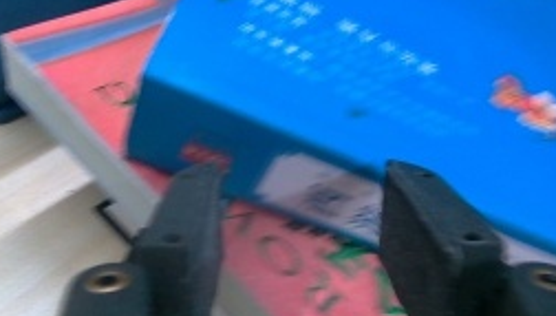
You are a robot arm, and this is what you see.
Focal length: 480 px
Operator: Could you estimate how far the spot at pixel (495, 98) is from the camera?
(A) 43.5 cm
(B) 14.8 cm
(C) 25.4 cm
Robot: (B) 14.8 cm
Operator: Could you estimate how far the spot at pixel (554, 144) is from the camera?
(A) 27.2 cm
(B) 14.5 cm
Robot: (B) 14.5 cm
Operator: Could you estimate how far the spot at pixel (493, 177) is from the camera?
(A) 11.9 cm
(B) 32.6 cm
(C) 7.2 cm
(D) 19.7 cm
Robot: (A) 11.9 cm
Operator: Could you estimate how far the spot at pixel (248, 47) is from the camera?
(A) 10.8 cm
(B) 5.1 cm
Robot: (A) 10.8 cm
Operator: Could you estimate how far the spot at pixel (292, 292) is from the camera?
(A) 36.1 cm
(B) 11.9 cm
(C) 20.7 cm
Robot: (B) 11.9 cm
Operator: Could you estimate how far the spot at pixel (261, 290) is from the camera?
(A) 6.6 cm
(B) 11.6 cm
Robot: (B) 11.6 cm
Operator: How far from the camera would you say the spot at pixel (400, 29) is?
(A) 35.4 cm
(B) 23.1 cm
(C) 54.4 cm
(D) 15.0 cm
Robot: (D) 15.0 cm
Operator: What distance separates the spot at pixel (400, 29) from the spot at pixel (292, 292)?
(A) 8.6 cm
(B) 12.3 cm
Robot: (A) 8.6 cm
